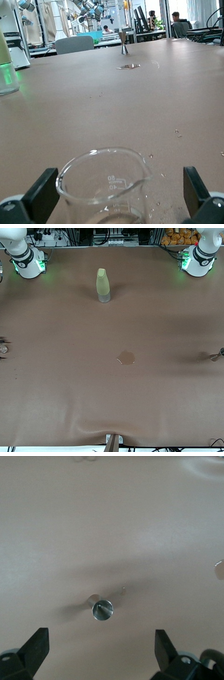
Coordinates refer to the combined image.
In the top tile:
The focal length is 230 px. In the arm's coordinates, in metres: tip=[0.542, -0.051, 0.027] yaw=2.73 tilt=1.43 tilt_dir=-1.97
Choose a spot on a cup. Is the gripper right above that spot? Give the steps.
Cup: at (106, 193)
Spot straight below the gripper: (126, 198)
Error right in the picture ≈ -0.015 m
Error up in the picture ≈ 0.004 m
Picture right, in the arm's axes = (cos(yaw), sin(yaw)) = (cos(2.73), sin(2.73)) = (-0.916, 0.400)
Picture up, in the arm's axes = (-sin(yaw), cos(yaw)) = (-0.400, -0.916)
Move = error right × picture right + error up × picture up = -0.015 × (-0.916, 0.400) + 0.004 × (-0.400, -0.916) = (0.012, -0.010) m
Goal = tip + move = (0.542, -0.051) + (0.012, -0.010) = (0.554, -0.061) m
Distance to move = √(0.012² + (-0.010)²) = 0.016 m
Lined up (within 0.02 m)? 0.016 < 0.02, so yes
